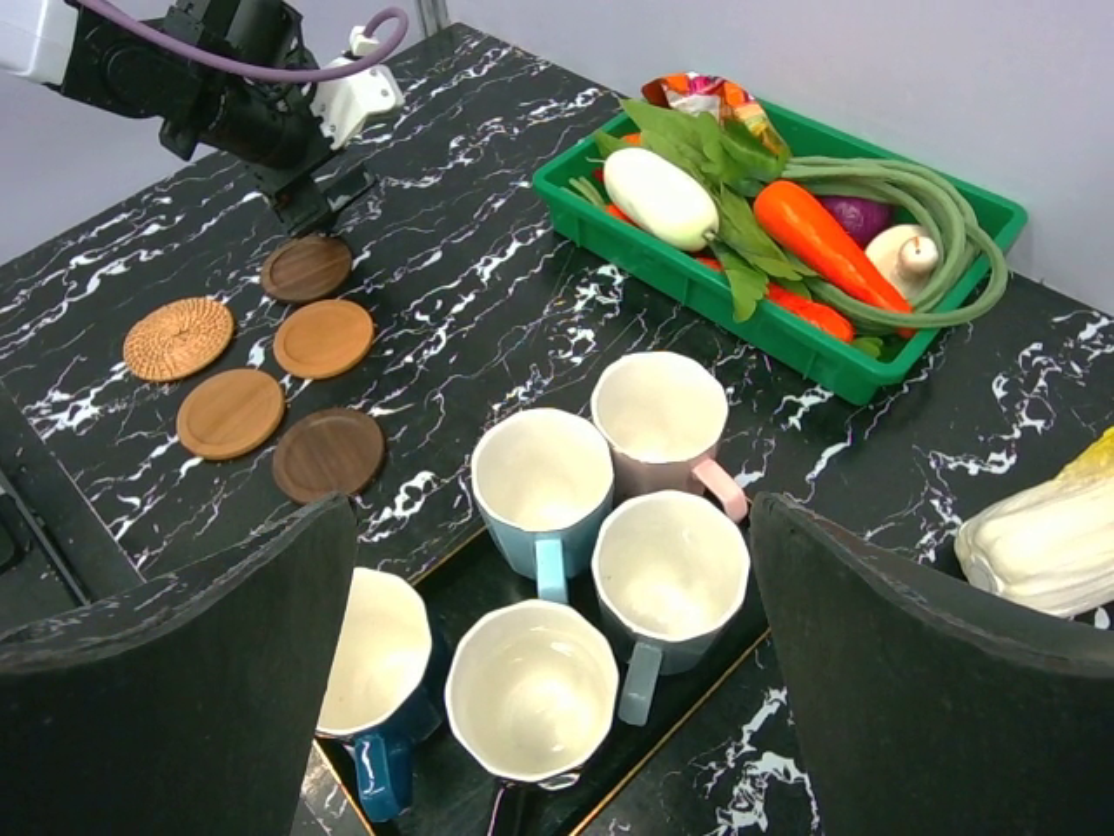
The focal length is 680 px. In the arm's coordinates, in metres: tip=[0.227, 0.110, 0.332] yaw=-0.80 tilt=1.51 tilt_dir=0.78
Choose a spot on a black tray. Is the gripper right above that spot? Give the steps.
Black tray: pixel (474, 582)
Where the gripper would land: (583, 736)
Gap right in the image ≈ -0.076 m
Gap up in the image ≈ 0.120 m
Image right, in the arm's axes = (cos(yaw), sin(yaw)) = (cos(-0.80), sin(-0.80)) = (0.697, -0.717)
Image up, in the arm's axes = (-sin(yaw), cos(yaw)) = (0.717, 0.697)
Move = gap right × image right + gap up × image up = -0.076 × (0.697, -0.717) + 0.120 × (0.717, 0.697) = (0.033, 0.138) m
Goal = tip + move = (0.227, 0.110) + (0.033, 0.138) = (0.260, 0.248) m
Length of the move = √(0.033² + 0.138²) = 0.142 m
Lined up (within 0.02 m)? 0.142 ≥ 0.02, so no
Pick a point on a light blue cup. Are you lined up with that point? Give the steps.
Light blue cup: pixel (543, 474)
Where the gripper would land: (583, 736)
Gap right in the image ≈ -0.021 m
Gap up in the image ≈ 0.153 m
Image right, in the arm's axes = (cos(yaw), sin(yaw)) = (cos(-0.80), sin(-0.80)) = (0.697, -0.717)
Image up, in the arm's axes = (-sin(yaw), cos(yaw)) = (0.717, 0.697)
Move = gap right × image right + gap up × image up = -0.021 × (0.697, -0.717) + 0.153 × (0.717, 0.697) = (0.095, 0.122) m
Goal = tip + move = (0.227, 0.110) + (0.095, 0.122) = (0.322, 0.232) m
Length of the move = √(0.095² + 0.122²) = 0.155 m
Lined up (within 0.02 m)? 0.155 ≥ 0.02, so no
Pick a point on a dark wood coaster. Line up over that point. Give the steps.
Dark wood coaster: pixel (335, 451)
Where the gripper would land: (583, 736)
Gap right in the image ≈ -0.196 m
Gap up in the image ≈ 0.233 m
Image right, in the arm's axes = (cos(yaw), sin(yaw)) = (cos(-0.80), sin(-0.80)) = (0.697, -0.717)
Image up, in the arm's axes = (-sin(yaw), cos(yaw)) = (0.717, 0.697)
Move = gap right × image right + gap up × image up = -0.196 × (0.697, -0.717) + 0.233 × (0.717, 0.697) = (0.030, 0.303) m
Goal = tip + move = (0.227, 0.110) + (0.030, 0.303) = (0.257, 0.413) m
Length of the move = √(0.030² + 0.303²) = 0.304 m
Lined up before moving (within 0.02 m)? 0.304 ≥ 0.02, so no
